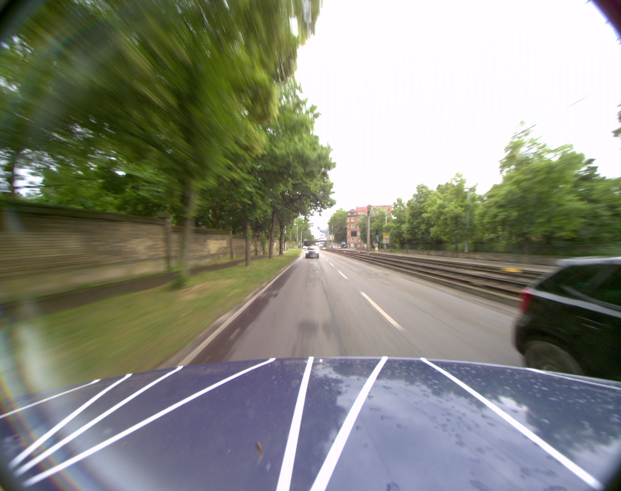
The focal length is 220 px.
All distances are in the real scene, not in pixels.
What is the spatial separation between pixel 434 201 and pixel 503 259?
1929cm

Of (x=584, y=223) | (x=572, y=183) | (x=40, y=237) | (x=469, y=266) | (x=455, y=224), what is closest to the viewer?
(x=40, y=237)

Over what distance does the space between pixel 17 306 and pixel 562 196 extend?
101 feet

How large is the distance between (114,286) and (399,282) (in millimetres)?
11247

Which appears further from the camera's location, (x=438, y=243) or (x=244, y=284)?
(x=438, y=243)

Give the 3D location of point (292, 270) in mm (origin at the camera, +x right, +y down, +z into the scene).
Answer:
(-1284, 1511, 14792)

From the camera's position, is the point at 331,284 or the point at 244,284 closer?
the point at 244,284

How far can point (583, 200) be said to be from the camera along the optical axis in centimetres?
2093

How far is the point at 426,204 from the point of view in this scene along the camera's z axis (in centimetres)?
3803

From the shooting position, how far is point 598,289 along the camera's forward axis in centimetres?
187

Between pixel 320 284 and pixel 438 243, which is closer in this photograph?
pixel 320 284

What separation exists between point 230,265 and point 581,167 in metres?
31.2

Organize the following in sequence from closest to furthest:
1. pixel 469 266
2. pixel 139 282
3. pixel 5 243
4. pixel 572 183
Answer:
1. pixel 5 243
2. pixel 139 282
3. pixel 469 266
4. pixel 572 183

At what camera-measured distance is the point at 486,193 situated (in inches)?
887

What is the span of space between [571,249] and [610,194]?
7.18 m

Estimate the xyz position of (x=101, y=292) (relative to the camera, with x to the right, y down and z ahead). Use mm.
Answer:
(-6923, 1464, 7184)

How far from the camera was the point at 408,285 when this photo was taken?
29.0ft

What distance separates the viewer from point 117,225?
835 cm

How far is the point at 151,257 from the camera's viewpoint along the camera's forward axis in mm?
10103

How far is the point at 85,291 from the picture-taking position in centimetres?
695

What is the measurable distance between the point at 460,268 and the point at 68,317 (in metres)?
17.0

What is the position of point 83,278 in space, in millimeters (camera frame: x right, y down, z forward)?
(-7420, 1001, 7072)

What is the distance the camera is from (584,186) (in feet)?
62.7
